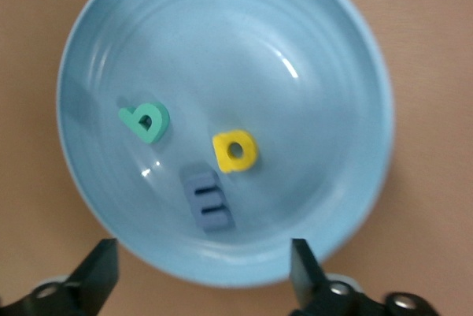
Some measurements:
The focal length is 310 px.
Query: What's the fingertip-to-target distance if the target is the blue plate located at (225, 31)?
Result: Distance from the claw tips to the blue plate located at (225, 31) is estimated at 4.8in.
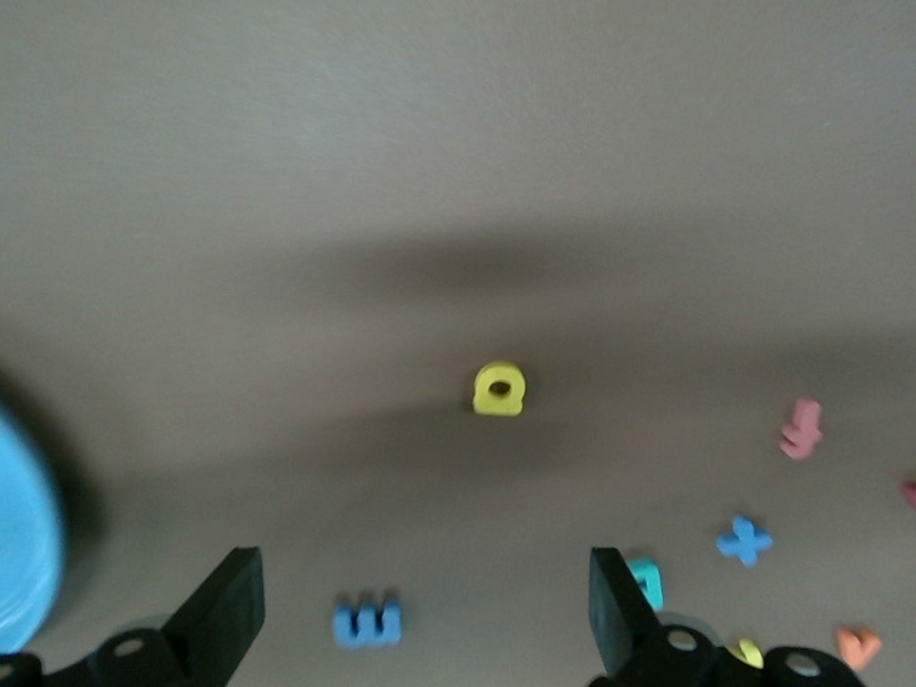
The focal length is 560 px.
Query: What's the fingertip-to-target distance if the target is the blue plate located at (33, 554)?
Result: Distance from the claw tips to the blue plate located at (33, 554) is estimated at 9.0in.
